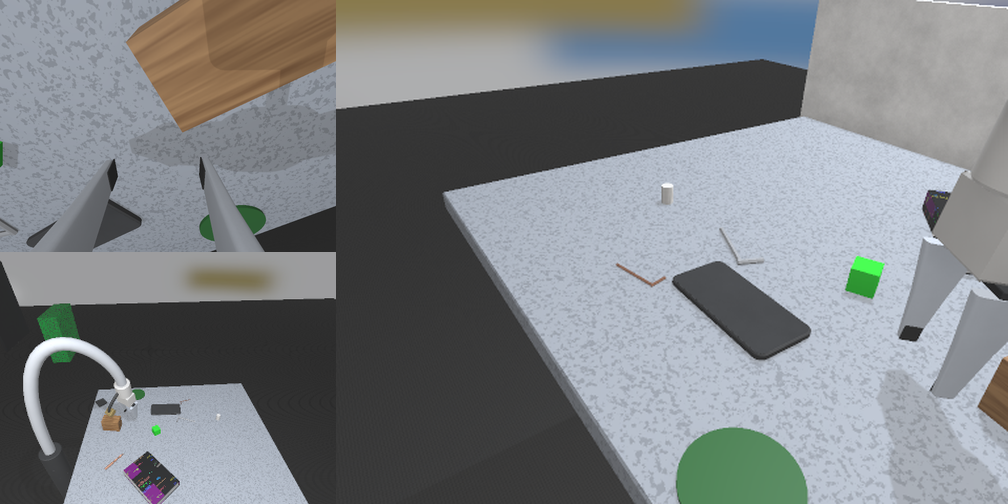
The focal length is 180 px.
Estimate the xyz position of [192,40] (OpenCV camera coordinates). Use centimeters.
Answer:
(0.9, -3.0, 6.3)

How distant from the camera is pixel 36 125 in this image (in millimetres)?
144

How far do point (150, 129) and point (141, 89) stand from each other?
3.7 centimetres

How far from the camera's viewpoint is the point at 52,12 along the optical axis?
0.102 metres

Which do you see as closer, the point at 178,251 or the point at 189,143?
the point at 189,143

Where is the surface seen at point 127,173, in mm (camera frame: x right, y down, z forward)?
(-43, 49, 181)

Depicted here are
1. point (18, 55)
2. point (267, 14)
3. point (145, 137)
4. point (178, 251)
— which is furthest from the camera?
point (178, 251)

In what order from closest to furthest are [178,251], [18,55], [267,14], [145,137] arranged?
[267,14] → [18,55] → [145,137] → [178,251]

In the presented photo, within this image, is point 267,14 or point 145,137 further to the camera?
point 145,137

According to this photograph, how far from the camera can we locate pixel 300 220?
1.918 m

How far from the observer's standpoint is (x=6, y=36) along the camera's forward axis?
4.24 inches

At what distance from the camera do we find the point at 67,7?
102 mm

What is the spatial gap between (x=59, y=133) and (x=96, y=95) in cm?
5.1

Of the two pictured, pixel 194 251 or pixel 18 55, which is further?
pixel 194 251

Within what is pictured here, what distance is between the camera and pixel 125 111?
141 millimetres

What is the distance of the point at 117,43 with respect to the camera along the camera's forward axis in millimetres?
113

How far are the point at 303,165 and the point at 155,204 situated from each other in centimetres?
17.2

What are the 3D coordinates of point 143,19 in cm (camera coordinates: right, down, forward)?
(-1.5, -6.5, 10.7)

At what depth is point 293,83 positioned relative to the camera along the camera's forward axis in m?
0.136

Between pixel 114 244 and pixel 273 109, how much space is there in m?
0.284

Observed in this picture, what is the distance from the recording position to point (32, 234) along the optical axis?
238mm

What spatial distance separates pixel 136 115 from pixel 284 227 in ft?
8.382

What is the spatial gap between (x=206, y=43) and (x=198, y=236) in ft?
0.932
